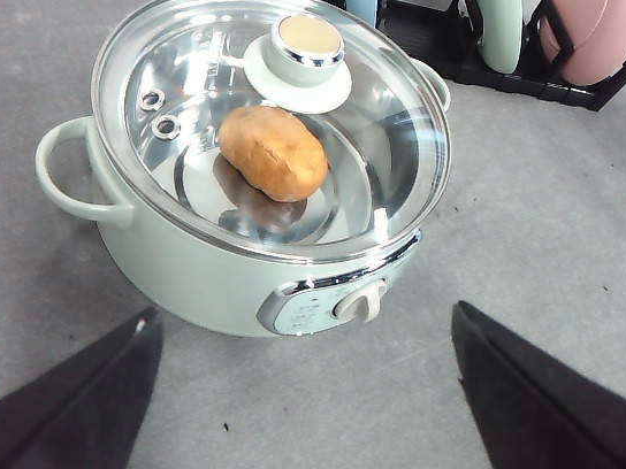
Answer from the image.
How wide must the gripper open to fit around the potato at (266, 141)?
2.4 in
what is distance of the potato at (266, 141) to the camera
15.1 in
What's the biggest dimension of the potato at (266, 141)?
3.6 in
